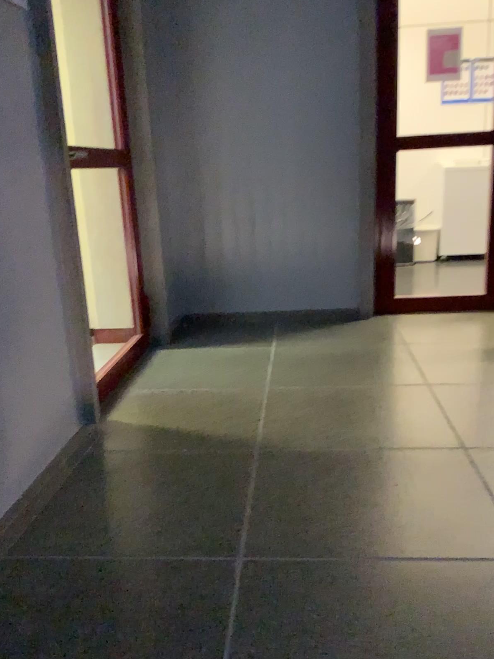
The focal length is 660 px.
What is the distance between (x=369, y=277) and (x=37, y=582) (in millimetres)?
3035

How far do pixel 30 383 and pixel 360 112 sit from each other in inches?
106

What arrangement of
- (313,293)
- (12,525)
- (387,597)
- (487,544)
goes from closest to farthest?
(387,597)
(487,544)
(12,525)
(313,293)

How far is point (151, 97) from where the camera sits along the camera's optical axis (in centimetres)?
403

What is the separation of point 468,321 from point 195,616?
9.85 ft

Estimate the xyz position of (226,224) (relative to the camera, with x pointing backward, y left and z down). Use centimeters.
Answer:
(-419, 13, -66)

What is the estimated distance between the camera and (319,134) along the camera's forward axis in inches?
158

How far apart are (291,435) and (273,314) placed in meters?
1.90

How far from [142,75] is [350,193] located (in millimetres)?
1436

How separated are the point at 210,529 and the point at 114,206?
2.36 meters

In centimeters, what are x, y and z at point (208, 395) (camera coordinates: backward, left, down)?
(-295, 18, 30)

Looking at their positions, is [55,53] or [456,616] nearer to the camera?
[456,616]

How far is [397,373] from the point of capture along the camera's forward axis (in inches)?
123

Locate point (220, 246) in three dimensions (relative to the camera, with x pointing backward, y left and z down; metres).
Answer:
(-4.23, 0.17, -0.53)

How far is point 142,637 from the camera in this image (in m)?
1.42

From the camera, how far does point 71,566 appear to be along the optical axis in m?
1.69

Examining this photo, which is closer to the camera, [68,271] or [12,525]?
[12,525]

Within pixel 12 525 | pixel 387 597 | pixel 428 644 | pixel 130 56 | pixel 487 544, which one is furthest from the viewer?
pixel 130 56

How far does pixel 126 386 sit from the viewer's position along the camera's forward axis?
3.13 metres

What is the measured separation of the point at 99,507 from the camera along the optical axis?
200 centimetres

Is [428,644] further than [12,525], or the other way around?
[12,525]

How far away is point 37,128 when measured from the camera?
2.16m

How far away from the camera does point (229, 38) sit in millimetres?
3928
